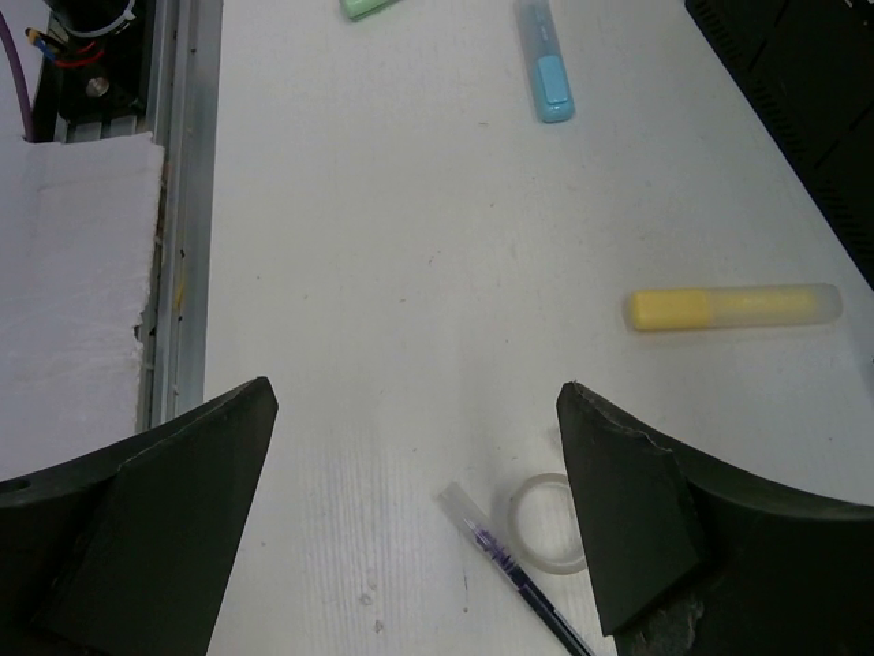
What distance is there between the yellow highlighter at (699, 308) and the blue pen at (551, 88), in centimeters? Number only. 18.0
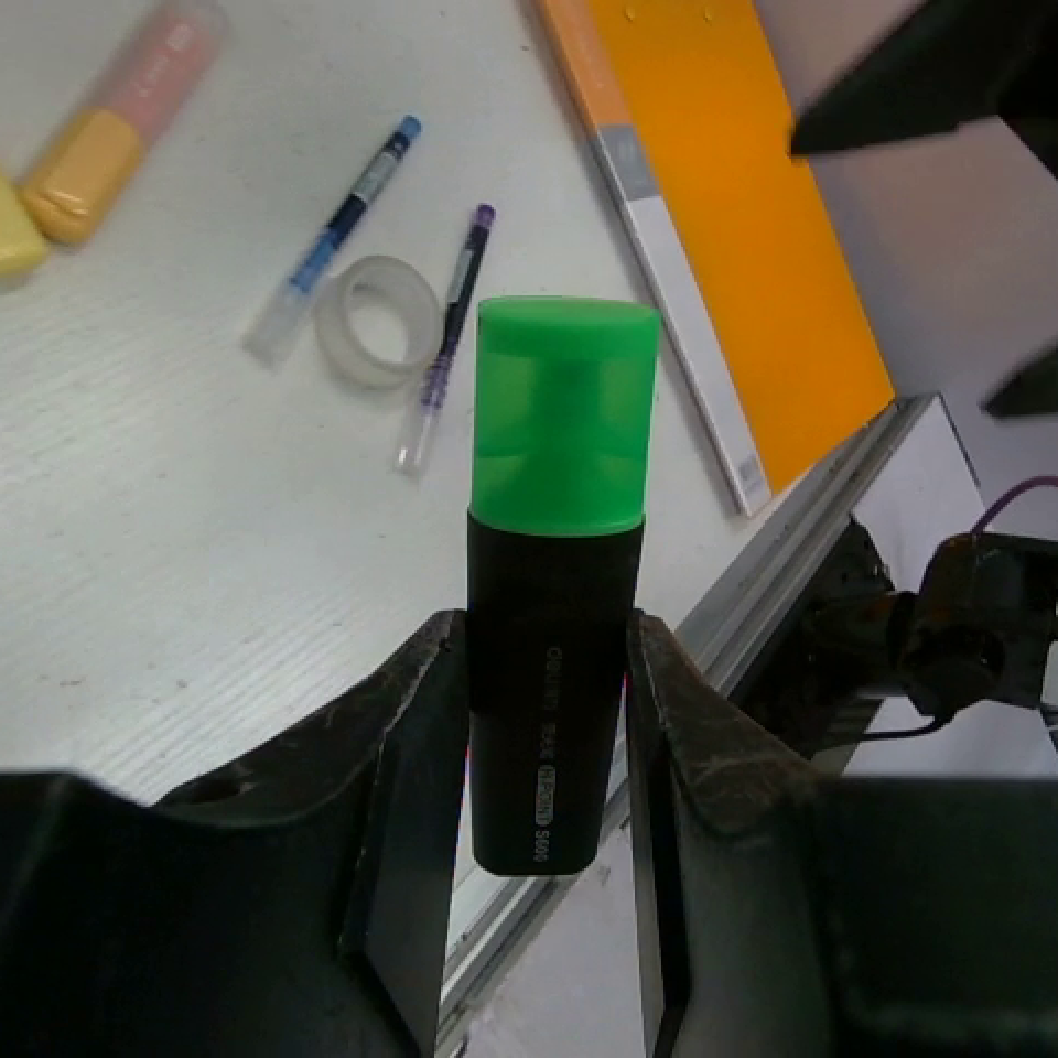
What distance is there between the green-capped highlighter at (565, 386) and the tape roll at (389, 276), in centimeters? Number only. 26.8
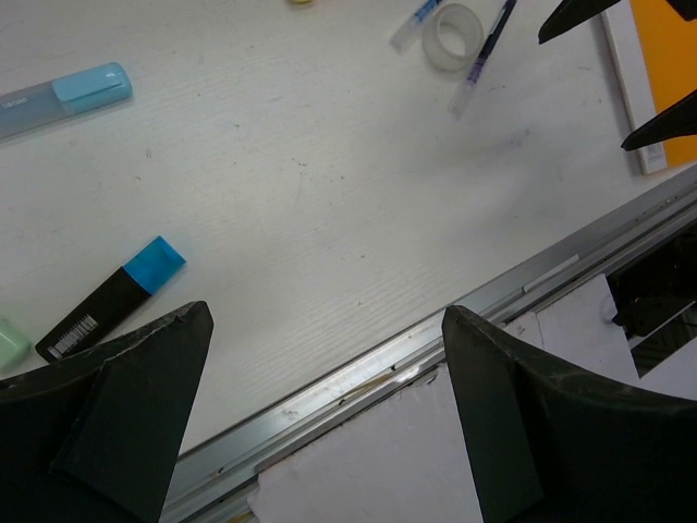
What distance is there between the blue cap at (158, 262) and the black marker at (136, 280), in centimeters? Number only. 1.8
